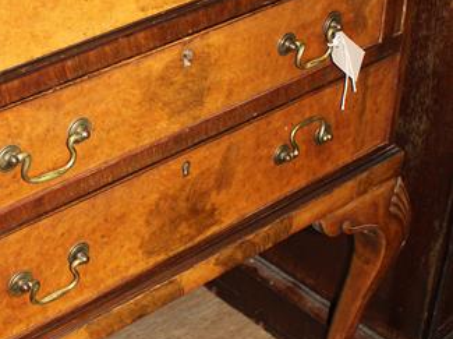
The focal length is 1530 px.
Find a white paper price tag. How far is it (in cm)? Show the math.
Position in the image: (346, 60)
Opposite edges: (343, 32), (343, 106)
Size in pixels = 106 − 32 = 74 px
Real size ≈ 9.1 cm
Distance from the camera = focal length × real size / size in pixels = 1530 × 9.1 / 74 = 188.1 cm
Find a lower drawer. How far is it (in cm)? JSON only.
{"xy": [128, 229], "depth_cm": 180.6}
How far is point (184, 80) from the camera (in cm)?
176.7
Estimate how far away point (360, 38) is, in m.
1.933
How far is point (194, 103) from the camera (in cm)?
179.0
